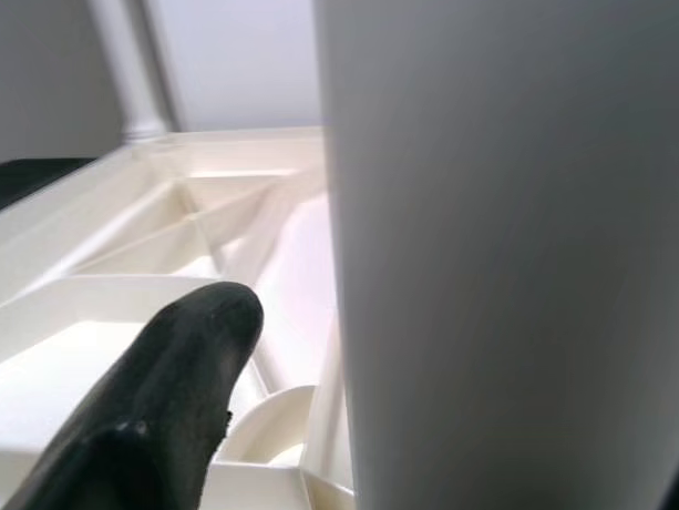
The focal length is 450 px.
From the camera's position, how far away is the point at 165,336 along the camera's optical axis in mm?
71

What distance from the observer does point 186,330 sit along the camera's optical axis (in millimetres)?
74

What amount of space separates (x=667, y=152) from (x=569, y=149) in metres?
0.012

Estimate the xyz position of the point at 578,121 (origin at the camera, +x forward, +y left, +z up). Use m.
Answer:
(0.065, -0.035, 0.019)

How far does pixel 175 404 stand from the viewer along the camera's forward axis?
6.3 cm

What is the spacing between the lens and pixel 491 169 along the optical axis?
0.237ft

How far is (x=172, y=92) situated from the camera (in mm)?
531

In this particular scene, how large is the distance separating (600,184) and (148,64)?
55.2cm

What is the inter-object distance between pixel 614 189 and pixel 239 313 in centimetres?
6.7

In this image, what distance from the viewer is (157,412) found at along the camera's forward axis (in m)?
0.060

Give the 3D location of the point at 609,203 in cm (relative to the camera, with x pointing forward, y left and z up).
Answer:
(6.6, -4.0, 0.8)

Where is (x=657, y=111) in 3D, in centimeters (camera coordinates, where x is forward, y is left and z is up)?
(6.0, -4.3, 1.9)

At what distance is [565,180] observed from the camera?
0.220 feet

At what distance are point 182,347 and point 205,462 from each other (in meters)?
0.018

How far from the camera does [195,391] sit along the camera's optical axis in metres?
0.067

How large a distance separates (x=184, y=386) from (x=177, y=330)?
11mm

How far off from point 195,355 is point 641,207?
0.232 feet

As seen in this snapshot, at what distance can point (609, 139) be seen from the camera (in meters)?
0.063
